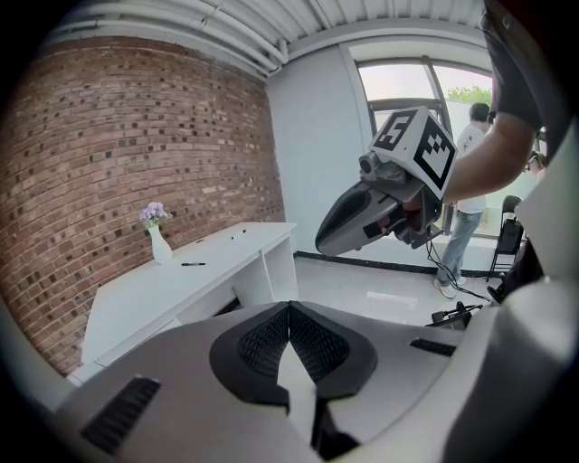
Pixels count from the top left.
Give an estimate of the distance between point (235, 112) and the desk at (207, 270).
1.52 metres

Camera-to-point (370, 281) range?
1.32 metres

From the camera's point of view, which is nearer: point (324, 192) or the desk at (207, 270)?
The desk at (207, 270)

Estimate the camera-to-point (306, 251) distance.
2.03 metres

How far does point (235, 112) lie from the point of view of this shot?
1.08 metres

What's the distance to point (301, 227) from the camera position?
1.93 metres

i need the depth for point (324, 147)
1.41 metres

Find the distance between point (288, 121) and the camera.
1.47 metres

